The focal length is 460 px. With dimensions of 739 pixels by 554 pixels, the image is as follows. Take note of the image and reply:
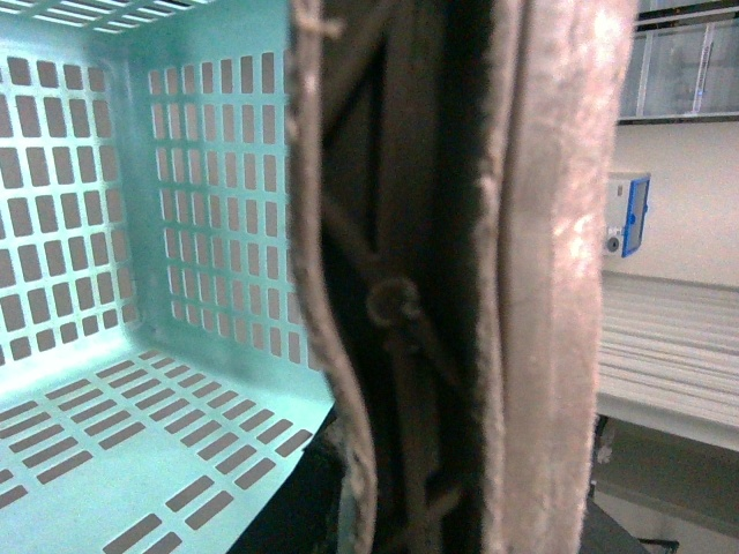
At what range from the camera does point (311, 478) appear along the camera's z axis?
0.065 m

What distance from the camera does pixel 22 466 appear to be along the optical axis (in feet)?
0.641

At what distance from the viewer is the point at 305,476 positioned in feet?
0.215

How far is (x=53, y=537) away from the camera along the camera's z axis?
18.3cm

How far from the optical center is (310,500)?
0.202 ft

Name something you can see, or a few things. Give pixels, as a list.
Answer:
- brown upright strip (553,290)

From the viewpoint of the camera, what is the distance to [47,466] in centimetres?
19.6

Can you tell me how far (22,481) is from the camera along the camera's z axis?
0.639 ft

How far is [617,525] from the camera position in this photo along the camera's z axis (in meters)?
0.059

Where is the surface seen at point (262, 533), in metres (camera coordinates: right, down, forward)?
(-0.013, 0.031, 0.057)
